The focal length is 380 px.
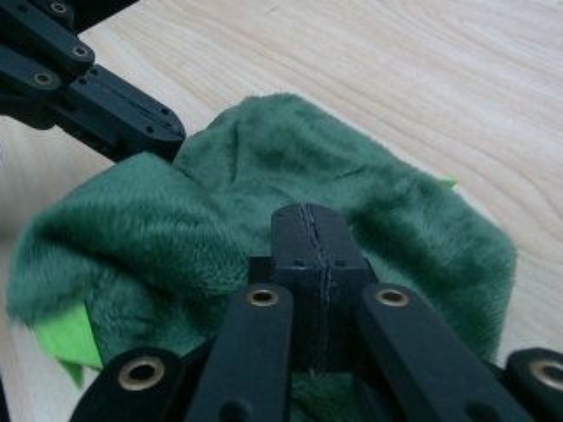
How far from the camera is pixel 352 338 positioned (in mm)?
77

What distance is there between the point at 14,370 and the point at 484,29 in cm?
35.1

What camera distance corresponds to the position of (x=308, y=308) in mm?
78

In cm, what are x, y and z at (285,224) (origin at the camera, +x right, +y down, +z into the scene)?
(0.1, 0.3, 9.2)

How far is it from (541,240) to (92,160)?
27.6cm

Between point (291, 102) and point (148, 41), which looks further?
point (148, 41)

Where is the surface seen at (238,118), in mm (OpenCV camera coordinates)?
(-20, -43, 178)

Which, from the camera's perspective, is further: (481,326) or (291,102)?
(291,102)

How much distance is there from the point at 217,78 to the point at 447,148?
18.2 cm

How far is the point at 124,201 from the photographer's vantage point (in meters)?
0.090

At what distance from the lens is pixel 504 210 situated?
18.2cm

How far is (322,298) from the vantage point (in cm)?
7.7

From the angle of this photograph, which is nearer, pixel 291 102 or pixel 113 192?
pixel 113 192

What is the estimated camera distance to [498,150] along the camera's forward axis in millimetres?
203

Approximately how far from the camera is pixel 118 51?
36.4 cm

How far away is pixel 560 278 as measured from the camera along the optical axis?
0.520ft

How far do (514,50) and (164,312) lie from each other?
10.53 inches
